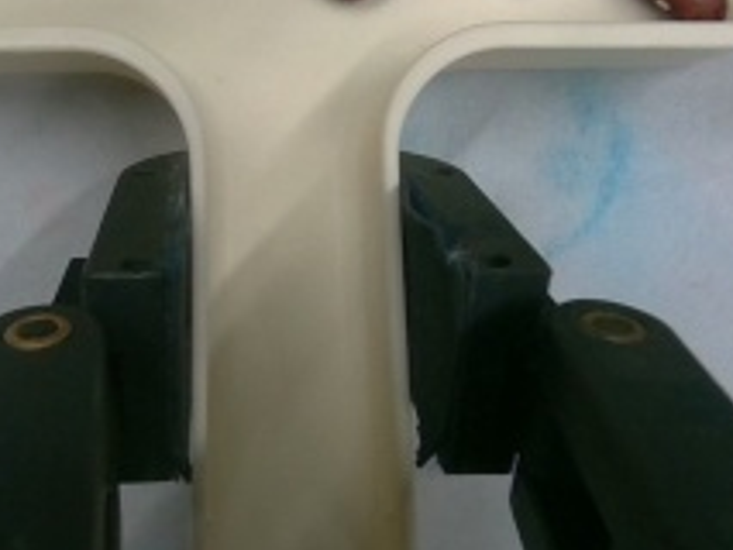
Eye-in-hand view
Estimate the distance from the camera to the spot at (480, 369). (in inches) Approx. 2.9 inches
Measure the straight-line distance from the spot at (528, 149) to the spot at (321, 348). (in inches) Approx. 1.8 inches
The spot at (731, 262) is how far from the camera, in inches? Approx. 4.9 inches
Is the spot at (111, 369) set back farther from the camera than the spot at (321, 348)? No
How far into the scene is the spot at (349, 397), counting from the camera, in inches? Approx. 3.9 inches
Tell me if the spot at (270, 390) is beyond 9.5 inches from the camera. No
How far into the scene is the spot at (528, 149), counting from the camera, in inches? Approx. 4.6 inches
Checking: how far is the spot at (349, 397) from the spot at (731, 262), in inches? Approx. 2.6 inches
